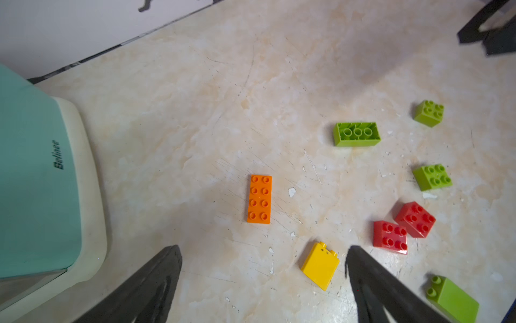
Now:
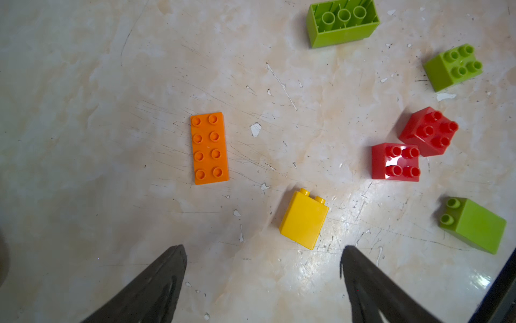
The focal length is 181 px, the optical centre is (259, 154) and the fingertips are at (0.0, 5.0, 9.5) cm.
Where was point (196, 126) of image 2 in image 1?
[254, 182]
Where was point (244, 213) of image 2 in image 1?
[276, 251]
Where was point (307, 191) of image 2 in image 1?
[324, 244]
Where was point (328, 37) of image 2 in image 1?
[346, 143]
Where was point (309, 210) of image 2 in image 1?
[325, 259]
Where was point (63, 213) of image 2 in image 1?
[153, 223]
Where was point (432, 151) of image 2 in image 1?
[416, 234]
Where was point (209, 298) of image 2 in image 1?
[241, 315]
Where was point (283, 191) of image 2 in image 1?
[306, 241]
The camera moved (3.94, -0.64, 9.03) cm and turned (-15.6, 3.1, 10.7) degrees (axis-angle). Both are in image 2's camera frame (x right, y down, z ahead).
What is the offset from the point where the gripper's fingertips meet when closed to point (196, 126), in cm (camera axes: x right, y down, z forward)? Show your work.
Match in image 1: (254, 182)
Lens distortion: small
With the camera's turn undone = (254, 182) rotated by (15.6, -3.1, -10.7) degrees = (245, 134)
Disparity in x = 245 - 196 = 49 px
Pixels from centre = 245 - 259 = -14 px
Depth = (focal length * move right - pixels from centre * move ahead) / disparity = (181 * 3.94 - (-14) * 9.03) / 49 = (713.14 - (-126.42)) / 49 = 839.56 / 49 = 17.1 cm
Right of the camera ~ -6.0 cm
Down from the camera ~ -2.5 cm
From the fingertips = (right, down, depth) - fingertips = (-6.0, -2.5, 17.1) - (0.0, 5.0, 9.5) = (-6.0, -7.5, 7.6) cm
Would the fingertips close on that exact spot? no
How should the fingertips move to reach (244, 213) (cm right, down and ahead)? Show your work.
Match in image 1: (276, 251)
Lens distortion: small
With the camera's turn undone = (276, 251) rotated by (15.6, -3.1, -10.7) degrees = (277, 191)
Disparity in x = 277 - 244 = 33 px
Pixels from centre = 277 - 259 = 18 px
Depth = (focal length * move right - pixels from centre * move ahead) / disparity = (181 * 3.94 - 18 * 9.03) / 33 = (713.14 - 162.54) / 33 = 550.6 / 33 = 16.7 cm
Right of the camera ~ -1.5 cm
Down from the camera ~ 5.1 cm
From the fingertips = (right, down, depth) - fingertips = (-1.5, 5.1, 16.7) - (0.0, 5.0, 9.5) = (-1.5, 0.1, 7.2) cm
Would the fingertips close on that exact spot? no
